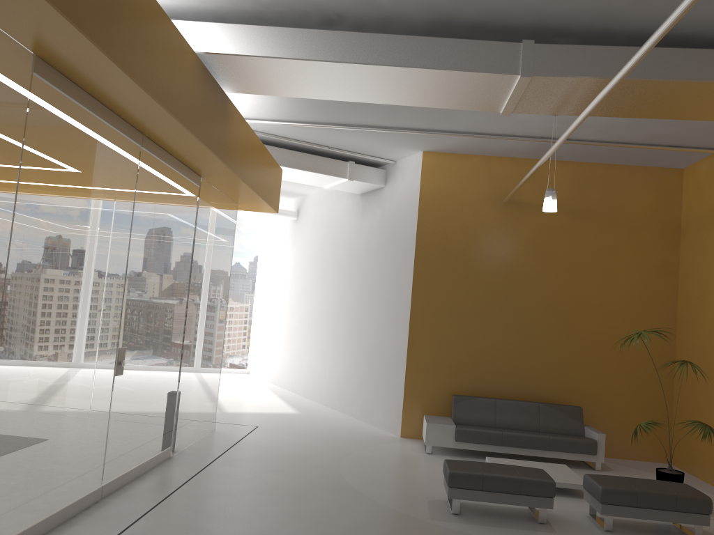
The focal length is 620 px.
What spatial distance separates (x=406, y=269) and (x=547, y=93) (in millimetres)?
4521

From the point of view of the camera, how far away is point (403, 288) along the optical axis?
391 inches

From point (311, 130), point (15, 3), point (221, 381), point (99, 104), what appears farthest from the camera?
point (221, 381)

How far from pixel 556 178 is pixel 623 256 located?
1584 millimetres

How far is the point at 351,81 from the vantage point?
5.96 m

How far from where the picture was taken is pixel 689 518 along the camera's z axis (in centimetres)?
568

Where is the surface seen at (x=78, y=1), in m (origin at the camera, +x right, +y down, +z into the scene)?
(-1.59, -1.51, 3.52)

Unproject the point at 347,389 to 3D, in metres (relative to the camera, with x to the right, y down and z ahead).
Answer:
(-0.17, 2.24, 11.30)

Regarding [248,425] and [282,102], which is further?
[248,425]

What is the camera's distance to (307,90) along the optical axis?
20.7 feet

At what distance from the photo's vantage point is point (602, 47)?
17.7ft

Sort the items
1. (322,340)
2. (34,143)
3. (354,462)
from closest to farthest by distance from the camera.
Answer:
1. (34,143)
2. (354,462)
3. (322,340)

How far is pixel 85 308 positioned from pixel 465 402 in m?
5.87

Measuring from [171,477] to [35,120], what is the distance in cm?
383

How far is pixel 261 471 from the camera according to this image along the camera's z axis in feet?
22.3

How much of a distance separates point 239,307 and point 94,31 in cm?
1328

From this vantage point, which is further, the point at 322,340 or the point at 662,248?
the point at 322,340

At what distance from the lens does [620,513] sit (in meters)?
5.72

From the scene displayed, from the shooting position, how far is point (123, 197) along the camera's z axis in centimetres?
541

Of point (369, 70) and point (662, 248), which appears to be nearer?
point (369, 70)

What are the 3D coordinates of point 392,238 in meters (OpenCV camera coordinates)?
(0.60, -0.49, 10.41)

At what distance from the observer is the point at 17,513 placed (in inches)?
165

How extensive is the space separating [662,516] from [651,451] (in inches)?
155
